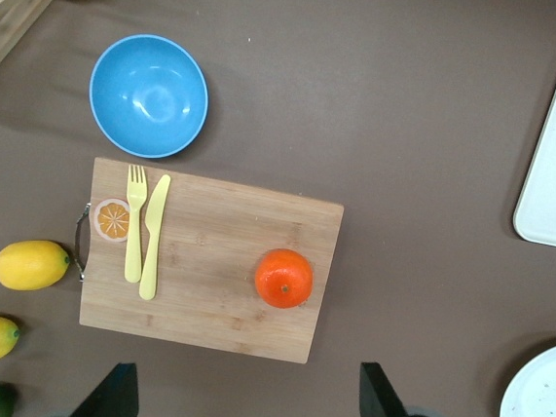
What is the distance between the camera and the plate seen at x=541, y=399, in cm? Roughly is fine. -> 58 centimeters, roughly.
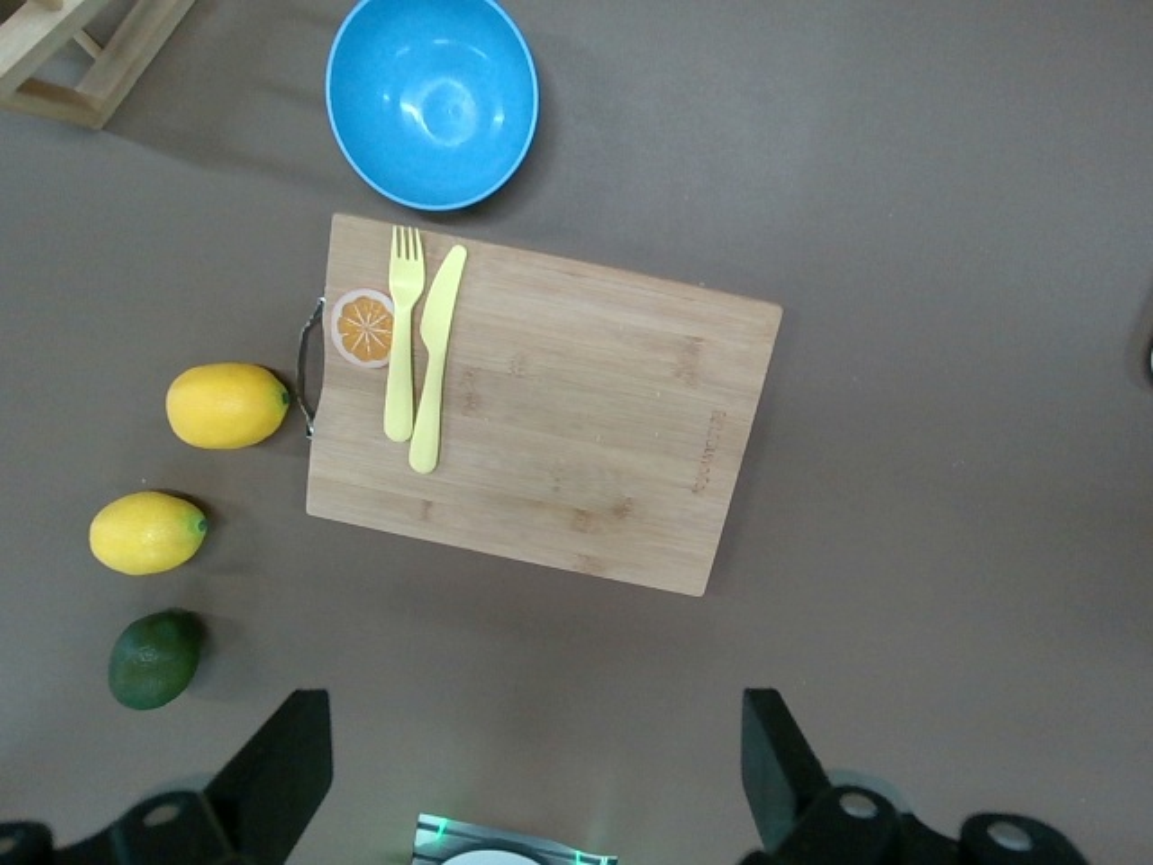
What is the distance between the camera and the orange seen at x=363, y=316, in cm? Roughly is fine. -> 51 centimeters, roughly.
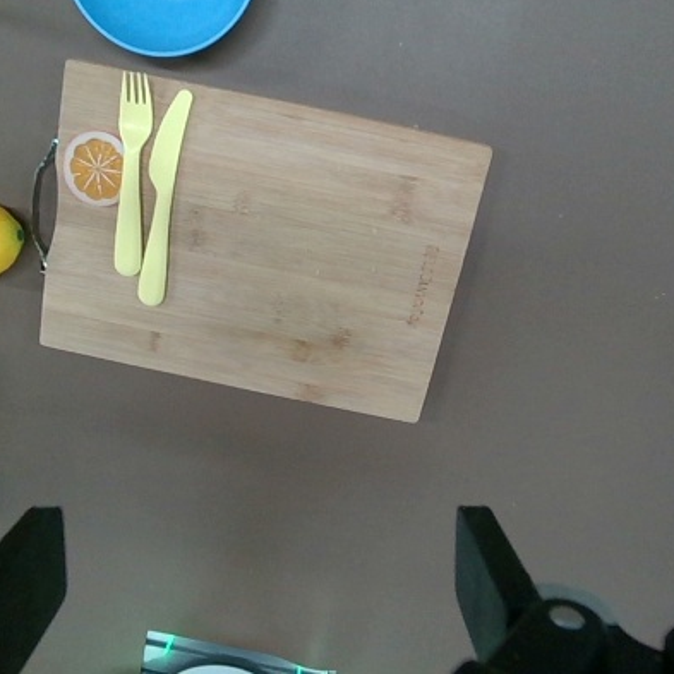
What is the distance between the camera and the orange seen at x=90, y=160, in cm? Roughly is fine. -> 51 centimeters, roughly.
